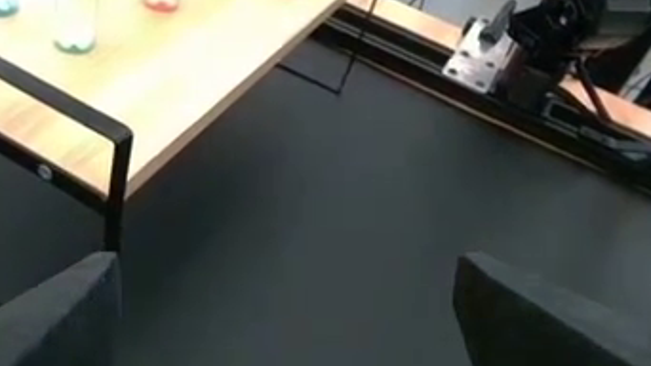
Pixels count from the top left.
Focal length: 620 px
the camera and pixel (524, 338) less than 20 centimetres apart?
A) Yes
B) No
A)

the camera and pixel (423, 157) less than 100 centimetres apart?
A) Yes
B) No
A)

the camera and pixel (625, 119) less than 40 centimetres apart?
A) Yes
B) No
B)

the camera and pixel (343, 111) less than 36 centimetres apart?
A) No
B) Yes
A)

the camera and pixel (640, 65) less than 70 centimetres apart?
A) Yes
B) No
B)

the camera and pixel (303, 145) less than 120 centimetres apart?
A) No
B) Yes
B)

